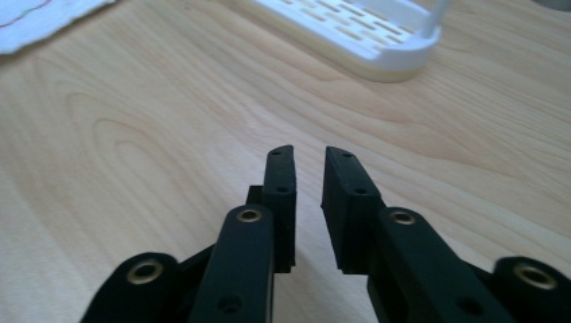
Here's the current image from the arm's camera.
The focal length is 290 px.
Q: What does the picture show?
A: A black two-fingered gripper is over a wood-grain surface, with a slotted plastic rack and the edge of a cloth at the top.
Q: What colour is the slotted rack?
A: White, with a cream base
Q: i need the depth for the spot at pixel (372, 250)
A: 7.5 centimetres.
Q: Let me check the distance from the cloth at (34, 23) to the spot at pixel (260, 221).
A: 24.8 centimetres.
